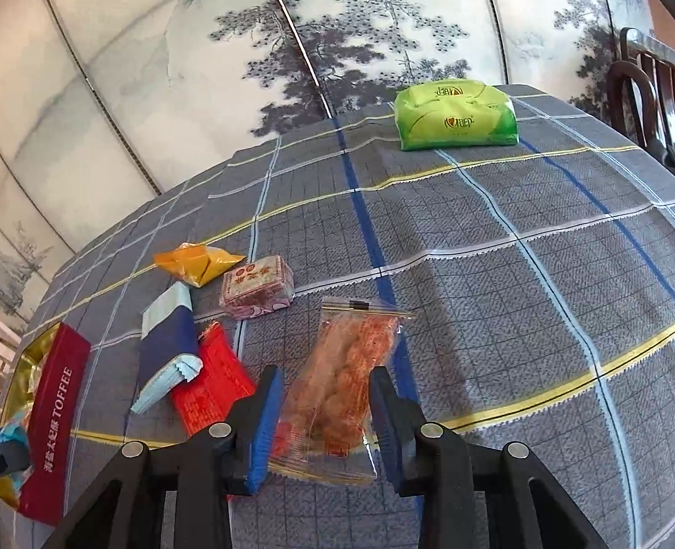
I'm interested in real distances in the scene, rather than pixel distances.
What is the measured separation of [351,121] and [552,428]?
17.98 inches

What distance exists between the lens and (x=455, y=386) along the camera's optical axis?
12.6 centimetres

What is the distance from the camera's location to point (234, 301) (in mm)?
188

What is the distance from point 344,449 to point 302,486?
33mm

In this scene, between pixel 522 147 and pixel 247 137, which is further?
pixel 247 137

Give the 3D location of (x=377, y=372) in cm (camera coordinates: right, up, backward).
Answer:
(1.6, -3.7, -10.8)

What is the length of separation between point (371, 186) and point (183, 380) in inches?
8.76

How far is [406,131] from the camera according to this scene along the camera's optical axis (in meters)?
0.278

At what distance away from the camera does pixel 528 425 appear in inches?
3.96

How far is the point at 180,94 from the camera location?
1.657 ft

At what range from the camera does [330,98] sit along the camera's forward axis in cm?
55.8

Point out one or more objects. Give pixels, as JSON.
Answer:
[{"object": "red tin", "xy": [55, 422]}]

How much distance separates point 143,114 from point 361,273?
683mm

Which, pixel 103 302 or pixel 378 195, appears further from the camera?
pixel 103 302

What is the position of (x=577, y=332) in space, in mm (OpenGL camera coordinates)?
(129, -27, -118)

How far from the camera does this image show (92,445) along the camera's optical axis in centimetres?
15.6

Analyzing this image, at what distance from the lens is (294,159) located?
0.377m

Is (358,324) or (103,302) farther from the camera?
(103,302)
